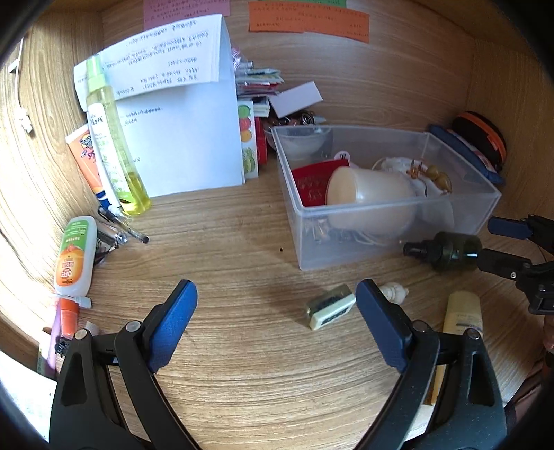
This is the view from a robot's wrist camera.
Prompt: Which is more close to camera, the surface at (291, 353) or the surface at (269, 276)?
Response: That would be the surface at (291, 353).

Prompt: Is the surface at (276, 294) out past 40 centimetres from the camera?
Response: No.

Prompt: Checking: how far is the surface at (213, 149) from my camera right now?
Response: Close to 24.1 centimetres.

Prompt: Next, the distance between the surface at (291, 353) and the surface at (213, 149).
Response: My estimate is 23.1 centimetres.

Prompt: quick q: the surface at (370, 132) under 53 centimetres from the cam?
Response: Yes.

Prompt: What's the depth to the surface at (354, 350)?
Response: Somewhere near 12.7 centimetres.

